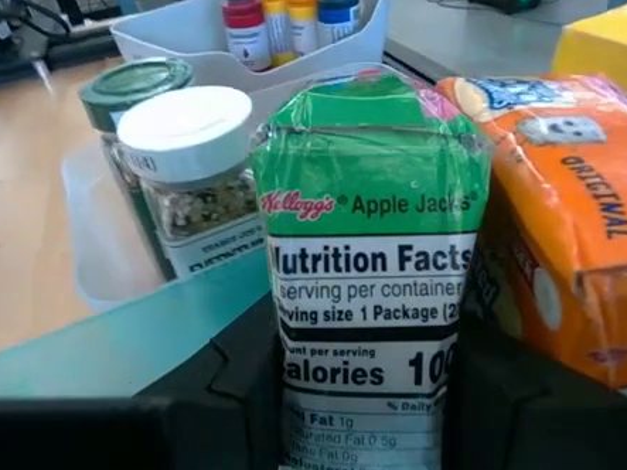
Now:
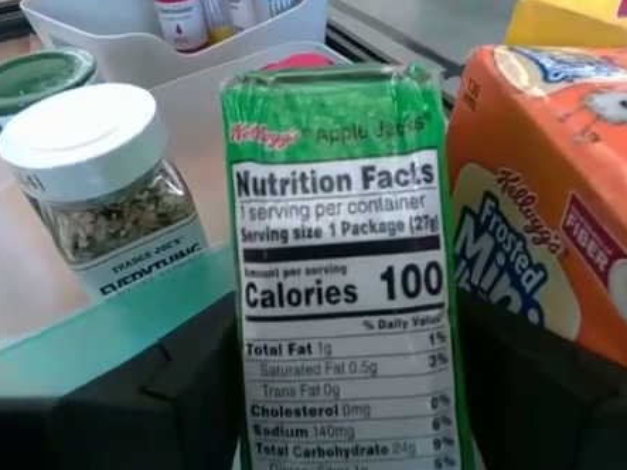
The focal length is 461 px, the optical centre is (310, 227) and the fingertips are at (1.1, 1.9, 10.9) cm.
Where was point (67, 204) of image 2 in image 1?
[171, 185]
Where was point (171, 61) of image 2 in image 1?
[243, 78]
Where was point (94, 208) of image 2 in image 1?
[192, 191]
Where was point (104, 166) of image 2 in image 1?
[207, 152]
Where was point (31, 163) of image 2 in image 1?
[148, 146]
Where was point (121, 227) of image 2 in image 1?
[213, 210]
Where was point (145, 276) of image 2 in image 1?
[228, 258]
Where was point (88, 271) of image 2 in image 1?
[181, 248]
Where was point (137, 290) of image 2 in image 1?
[220, 271]
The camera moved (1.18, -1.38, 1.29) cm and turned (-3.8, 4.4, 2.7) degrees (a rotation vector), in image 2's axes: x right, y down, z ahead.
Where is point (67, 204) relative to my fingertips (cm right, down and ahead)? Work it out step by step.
In image 1: (171, 185)
Lens distortion: small
With the camera's turn undone = (171, 185) rotated by (3.8, -4.4, -2.7) degrees = (127, 160)
Shift in x = 127 - 67 = 60 px
Pixels from centre = 127 - 310 = -183 px
Depth = (focal length * move right - pixels from centre * move ahead) / shift = (461 * 1.18 - (-183) * 1.29) / 60 = (543.98 - (-236.07)) / 60 = 780.05 / 60 = 13.0 cm
Right of the camera = (x - centre x) * depth / focal length = (67 - 310) * 13.0 / 461 = -6.9 cm
Down from the camera = (y - centre y) * depth / focal length = (204 - 227) * 13.0 / 461 = -0.6 cm
Offset = (right, down, depth) - fingertips = (-6.9, -0.6, 13.0) - (1.1, 1.9, 10.9) = (-8.0, -2.5, 2.1) cm
Would closing now pinch that exact spot? no
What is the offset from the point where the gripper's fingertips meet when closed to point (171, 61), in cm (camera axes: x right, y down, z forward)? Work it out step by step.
In image 1: (243, 78)
Lens distortion: small
With the camera's turn undone = (243, 78) rotated by (3.8, -4.4, -2.7) degrees = (196, 45)
Shift in x = 196 - 171 = 25 px
Pixels from centre = 196 - 310 = -114 px
Depth = (focal length * move right - pixels from centre * move ahead) / shift = (461 * 1.18 - (-114) * 1.29) / 25 = (543.98 - (-147.06)) / 25 = 691.04 / 25 = 27.6 cm
Right of the camera = (x - centre x) * depth / focal length = (171 - 310) * 27.6 / 461 = -8.3 cm
Down from the camera = (y - centre y) * depth / focal length = (61 - 227) * 27.6 / 461 = -9.9 cm
Offset = (right, down, depth) - fingertips = (-8.3, -9.9, 27.6) - (1.1, 1.9, 10.9) = (-9.4, -11.8, 16.7) cm
Would closing now pinch that exact spot? no
